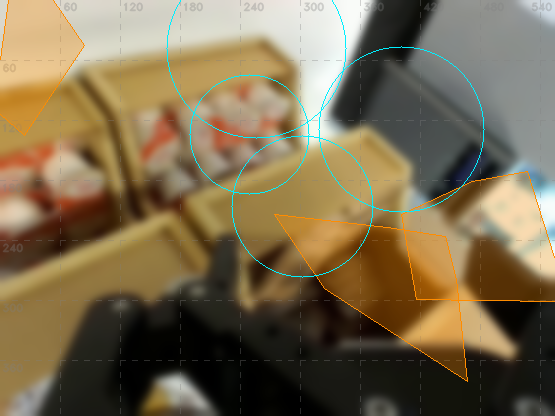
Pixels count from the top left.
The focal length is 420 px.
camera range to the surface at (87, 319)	10 cm
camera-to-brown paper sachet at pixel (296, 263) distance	26 cm
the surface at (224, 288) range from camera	13 cm
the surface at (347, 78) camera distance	229 cm
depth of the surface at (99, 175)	28 cm
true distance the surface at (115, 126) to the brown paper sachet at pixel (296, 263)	14 cm
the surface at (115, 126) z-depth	27 cm
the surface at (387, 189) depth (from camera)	30 cm
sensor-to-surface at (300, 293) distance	32 cm
